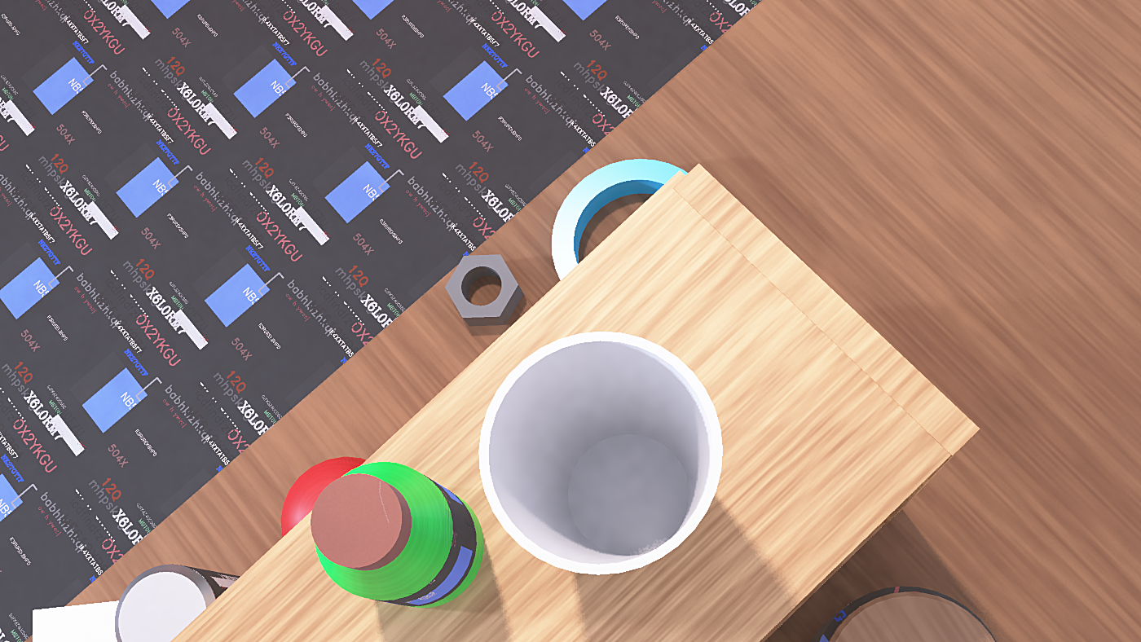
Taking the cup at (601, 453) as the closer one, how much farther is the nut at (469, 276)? 29.1 cm
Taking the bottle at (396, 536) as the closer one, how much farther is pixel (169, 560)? 37.5 cm
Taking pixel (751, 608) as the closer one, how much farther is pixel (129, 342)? 136.8 cm
